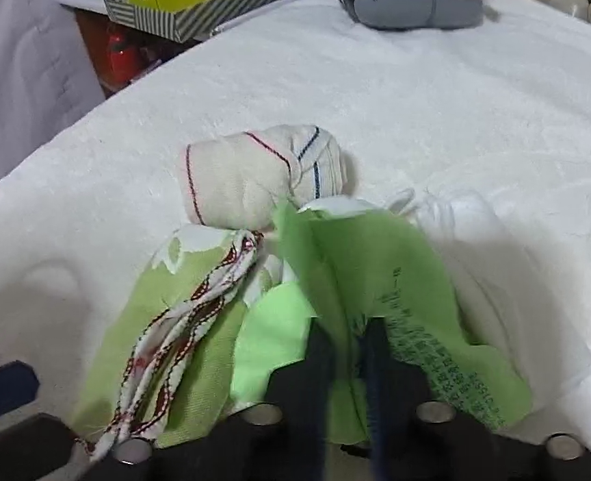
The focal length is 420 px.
- What's the depth to pixel 105,22?
- I'd estimate 853 mm.
- What's the depth to pixel 454,90?
- I'd estimate 273 mm.
- What's the depth to pixel 572,146?
- I'd estimate 226 mm.
- What's the depth to pixel 338,188?
- I'd estimate 203 mm.
